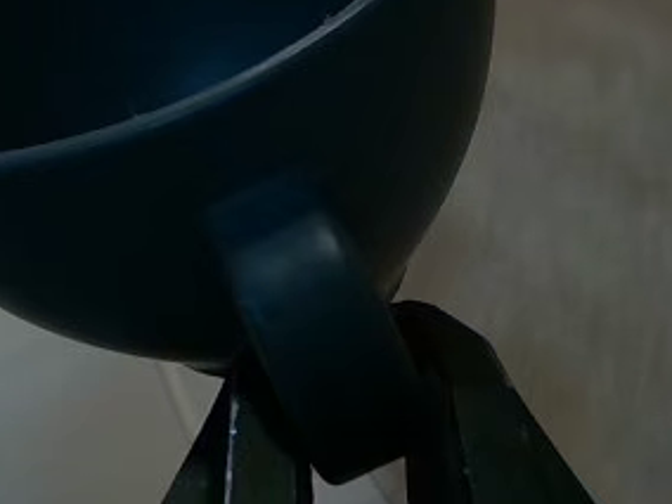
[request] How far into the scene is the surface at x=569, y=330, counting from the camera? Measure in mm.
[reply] 283 millimeters
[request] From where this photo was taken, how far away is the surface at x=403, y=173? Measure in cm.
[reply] 10.4 centimeters
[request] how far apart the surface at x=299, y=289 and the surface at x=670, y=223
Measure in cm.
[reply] 26.1 centimeters
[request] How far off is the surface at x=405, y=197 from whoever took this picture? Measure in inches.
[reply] 4.2 inches
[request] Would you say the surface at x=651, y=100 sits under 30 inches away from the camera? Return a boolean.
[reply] True
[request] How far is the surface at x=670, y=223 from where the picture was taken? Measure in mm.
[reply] 316 millimeters
